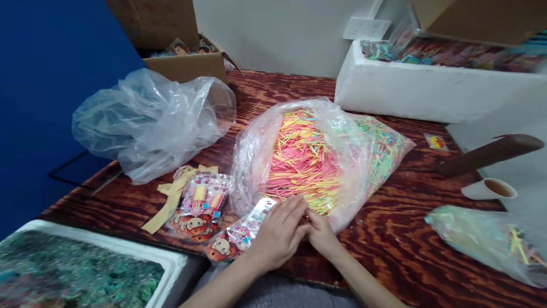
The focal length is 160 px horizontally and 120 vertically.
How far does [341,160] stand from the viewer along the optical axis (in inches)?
15.95

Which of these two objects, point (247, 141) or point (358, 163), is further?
point (247, 141)

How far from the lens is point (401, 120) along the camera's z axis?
711 mm

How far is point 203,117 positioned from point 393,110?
760 millimetres

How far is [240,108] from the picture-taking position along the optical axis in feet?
2.361

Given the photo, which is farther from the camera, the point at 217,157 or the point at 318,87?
the point at 318,87

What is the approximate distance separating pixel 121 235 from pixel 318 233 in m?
0.435

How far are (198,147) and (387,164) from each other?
56.7 centimetres

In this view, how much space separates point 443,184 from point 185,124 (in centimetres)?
76.1

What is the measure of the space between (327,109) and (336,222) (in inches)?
15.82

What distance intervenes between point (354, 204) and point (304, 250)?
0.563ft

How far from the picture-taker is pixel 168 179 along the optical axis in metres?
0.451

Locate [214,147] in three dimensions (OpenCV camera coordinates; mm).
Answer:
(-210, -29, 549)

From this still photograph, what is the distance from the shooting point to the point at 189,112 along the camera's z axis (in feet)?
1.080

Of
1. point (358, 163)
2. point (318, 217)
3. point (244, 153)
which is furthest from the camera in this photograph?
point (244, 153)

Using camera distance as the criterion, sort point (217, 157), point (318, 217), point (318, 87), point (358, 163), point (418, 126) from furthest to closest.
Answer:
point (318, 87), point (418, 126), point (217, 157), point (358, 163), point (318, 217)

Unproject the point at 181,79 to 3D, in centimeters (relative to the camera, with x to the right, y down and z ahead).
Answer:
(-31.1, -33.0, 52.0)

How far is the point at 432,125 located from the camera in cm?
69.2

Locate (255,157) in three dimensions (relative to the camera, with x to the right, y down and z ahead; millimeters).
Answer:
(-50, 14, 426)

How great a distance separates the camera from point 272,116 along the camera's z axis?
570 mm

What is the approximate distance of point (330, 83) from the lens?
95.4 centimetres

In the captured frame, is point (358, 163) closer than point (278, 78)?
Yes

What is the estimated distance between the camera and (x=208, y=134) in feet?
1.606
